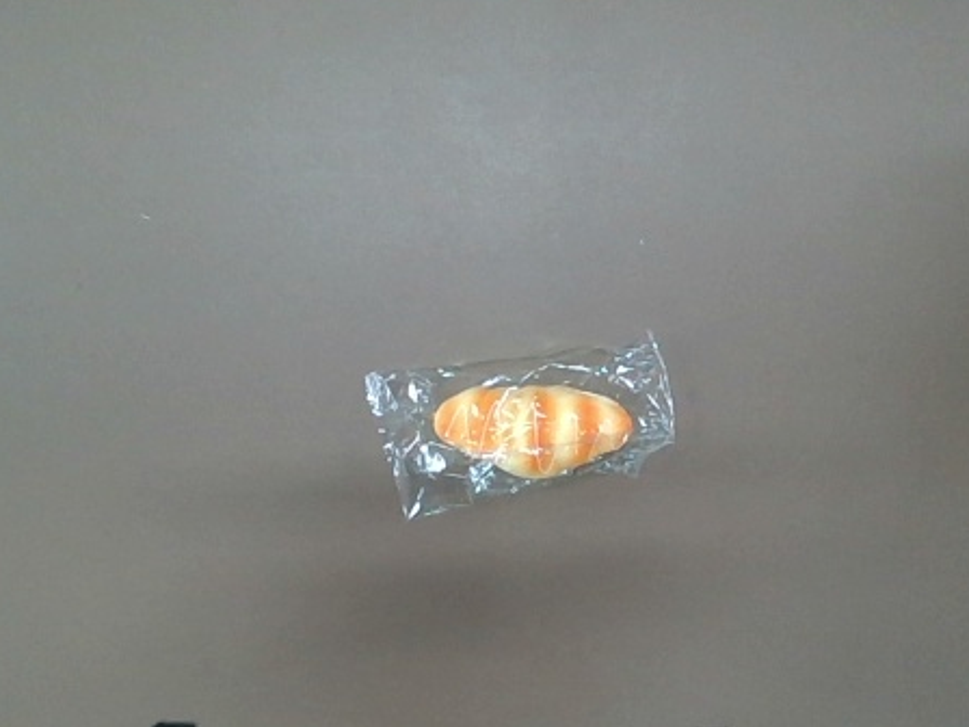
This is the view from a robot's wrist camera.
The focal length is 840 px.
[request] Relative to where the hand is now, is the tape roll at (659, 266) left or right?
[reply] No tape roll visible
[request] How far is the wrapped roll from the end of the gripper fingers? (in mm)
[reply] 378
